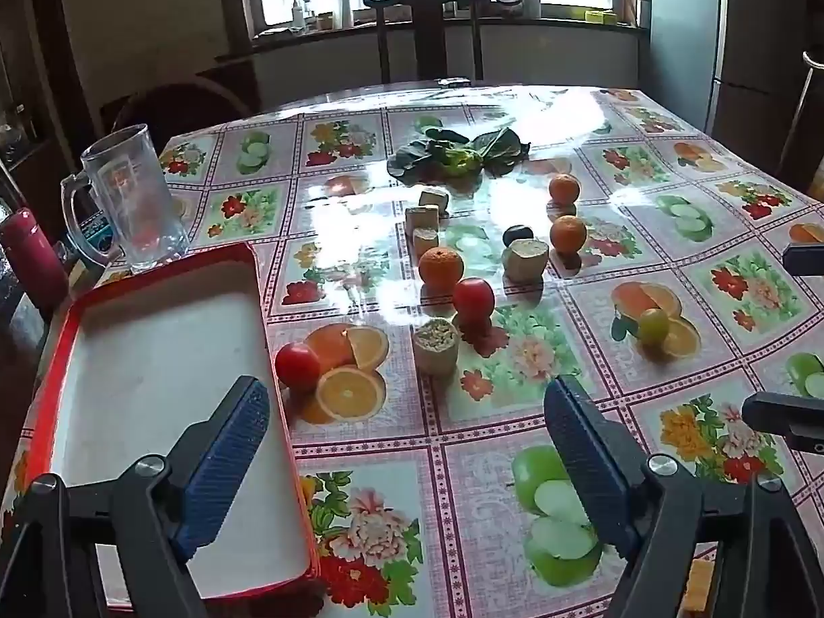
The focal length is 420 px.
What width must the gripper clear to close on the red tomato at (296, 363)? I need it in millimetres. 34 millimetres
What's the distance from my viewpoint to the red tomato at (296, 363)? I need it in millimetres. 259 millimetres
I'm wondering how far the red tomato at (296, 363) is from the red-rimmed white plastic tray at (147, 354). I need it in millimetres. 155 millimetres
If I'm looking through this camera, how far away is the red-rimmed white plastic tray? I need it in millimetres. 299 millimetres
